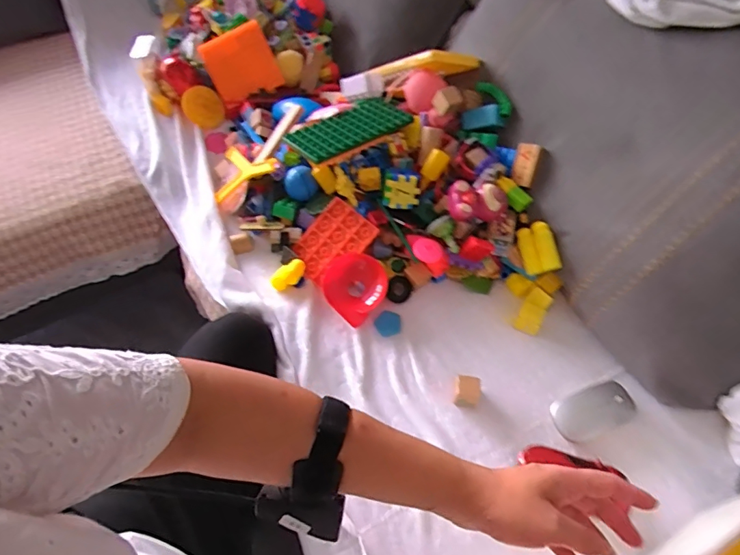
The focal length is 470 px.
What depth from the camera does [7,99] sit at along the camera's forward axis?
99.5cm

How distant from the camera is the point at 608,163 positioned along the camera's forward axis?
0.611 meters

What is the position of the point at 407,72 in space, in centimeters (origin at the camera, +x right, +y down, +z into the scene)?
(5.9, -32.3, 73.6)

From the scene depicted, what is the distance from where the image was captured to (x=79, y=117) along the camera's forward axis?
908mm

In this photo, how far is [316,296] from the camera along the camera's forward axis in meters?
0.697

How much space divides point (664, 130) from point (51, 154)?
101.0 centimetres

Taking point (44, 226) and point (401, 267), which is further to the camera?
point (44, 226)

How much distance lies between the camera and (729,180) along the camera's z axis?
0.527m

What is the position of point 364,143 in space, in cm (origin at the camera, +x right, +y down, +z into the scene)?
(-0.9, -20.1, 69.9)

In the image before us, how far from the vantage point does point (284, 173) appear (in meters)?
0.760

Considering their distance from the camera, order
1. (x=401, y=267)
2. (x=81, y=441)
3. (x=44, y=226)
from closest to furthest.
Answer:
(x=81, y=441) < (x=401, y=267) < (x=44, y=226)

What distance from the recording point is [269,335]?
68.9cm

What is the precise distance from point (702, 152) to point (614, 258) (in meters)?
0.153

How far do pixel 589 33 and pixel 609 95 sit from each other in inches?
4.03

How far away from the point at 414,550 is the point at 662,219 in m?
0.484

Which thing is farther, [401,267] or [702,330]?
[401,267]

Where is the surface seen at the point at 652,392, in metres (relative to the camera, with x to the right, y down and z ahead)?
(0.371, 0.152, 0.616)

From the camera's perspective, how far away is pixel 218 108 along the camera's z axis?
0.877m

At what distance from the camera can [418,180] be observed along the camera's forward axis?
68.8 cm

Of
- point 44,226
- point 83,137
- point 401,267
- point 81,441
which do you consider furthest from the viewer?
point 83,137

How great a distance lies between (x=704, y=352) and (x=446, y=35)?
27.50 inches

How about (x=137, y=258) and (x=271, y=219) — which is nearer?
(x=271, y=219)

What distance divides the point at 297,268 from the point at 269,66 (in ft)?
1.480
